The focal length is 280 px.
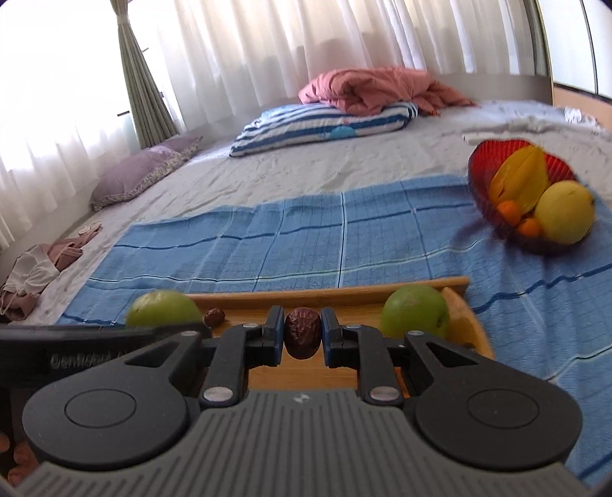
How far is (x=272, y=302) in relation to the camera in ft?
1.021

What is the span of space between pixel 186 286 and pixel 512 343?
41.3 cm

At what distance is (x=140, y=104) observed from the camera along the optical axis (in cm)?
129.6

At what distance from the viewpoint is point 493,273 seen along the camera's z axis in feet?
0.869

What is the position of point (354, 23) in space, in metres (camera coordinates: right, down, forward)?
(0.263, -1.118, 1.110)

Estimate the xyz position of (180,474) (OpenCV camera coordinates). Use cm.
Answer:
(-2.0, 3.8, 3.2)

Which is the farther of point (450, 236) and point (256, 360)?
point (450, 236)

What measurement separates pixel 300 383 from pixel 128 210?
39.28 inches

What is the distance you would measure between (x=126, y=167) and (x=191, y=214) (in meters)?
0.804

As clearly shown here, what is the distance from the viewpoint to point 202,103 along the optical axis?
1.463 meters

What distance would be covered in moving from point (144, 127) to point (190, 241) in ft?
4.199

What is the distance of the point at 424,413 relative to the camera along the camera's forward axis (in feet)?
0.156

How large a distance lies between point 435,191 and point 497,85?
131.3cm

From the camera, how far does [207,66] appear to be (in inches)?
52.69

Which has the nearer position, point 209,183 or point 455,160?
point 455,160

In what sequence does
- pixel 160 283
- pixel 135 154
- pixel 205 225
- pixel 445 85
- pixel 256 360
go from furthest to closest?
1. pixel 135 154
2. pixel 445 85
3. pixel 205 225
4. pixel 160 283
5. pixel 256 360

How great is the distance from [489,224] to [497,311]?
16.3 centimetres

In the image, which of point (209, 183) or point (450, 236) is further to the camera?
point (209, 183)

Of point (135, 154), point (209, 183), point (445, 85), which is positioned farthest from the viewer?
point (135, 154)

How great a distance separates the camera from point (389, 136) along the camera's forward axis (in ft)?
2.723

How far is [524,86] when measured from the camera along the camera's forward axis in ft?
3.423

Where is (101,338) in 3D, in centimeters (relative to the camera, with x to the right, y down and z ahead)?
(-7.9, 3.7, 8.7)

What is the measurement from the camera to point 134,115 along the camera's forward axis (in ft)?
4.266
